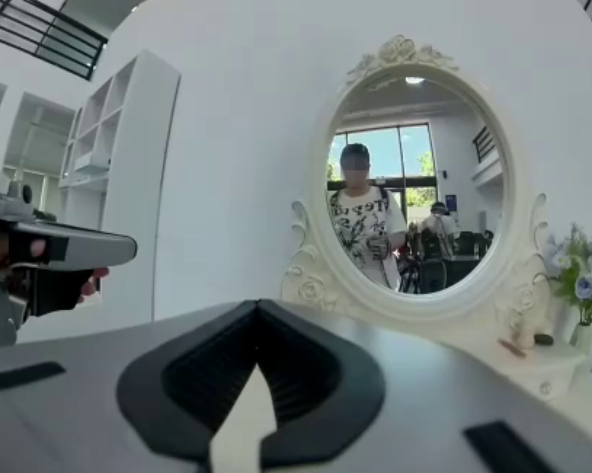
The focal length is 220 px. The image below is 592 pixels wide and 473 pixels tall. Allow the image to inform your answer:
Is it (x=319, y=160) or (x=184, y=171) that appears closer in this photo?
(x=319, y=160)

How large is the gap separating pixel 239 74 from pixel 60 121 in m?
3.183

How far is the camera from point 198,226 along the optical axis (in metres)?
0.764

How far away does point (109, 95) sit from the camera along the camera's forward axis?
0.734 meters

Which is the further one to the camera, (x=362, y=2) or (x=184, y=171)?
(x=184, y=171)

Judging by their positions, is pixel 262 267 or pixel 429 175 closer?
pixel 429 175

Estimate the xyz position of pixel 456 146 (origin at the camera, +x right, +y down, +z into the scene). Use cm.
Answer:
(40.9, -20.1, 47.4)

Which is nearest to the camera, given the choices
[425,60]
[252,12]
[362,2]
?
[425,60]

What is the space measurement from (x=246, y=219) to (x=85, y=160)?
0.743m

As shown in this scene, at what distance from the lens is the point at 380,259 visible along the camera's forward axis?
1.757 feet

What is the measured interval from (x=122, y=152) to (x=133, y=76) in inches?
14.33

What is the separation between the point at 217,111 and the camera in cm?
73.2

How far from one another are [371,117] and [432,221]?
30.8 cm

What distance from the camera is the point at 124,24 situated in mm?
1487

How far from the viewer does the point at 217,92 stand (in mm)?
735

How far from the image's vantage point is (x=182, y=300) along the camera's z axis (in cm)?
80.3

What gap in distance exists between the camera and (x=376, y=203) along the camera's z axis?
54.7cm

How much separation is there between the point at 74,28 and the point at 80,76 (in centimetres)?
86.9

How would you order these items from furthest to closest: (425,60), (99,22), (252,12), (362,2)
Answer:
1. (99,22)
2. (252,12)
3. (362,2)
4. (425,60)

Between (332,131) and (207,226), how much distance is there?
52.4cm

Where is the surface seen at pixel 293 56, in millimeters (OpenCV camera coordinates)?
(13, -608, 597)

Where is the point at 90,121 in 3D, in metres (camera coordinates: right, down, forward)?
(-1.342, -0.703, 0.928)

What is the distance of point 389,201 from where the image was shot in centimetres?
53.9
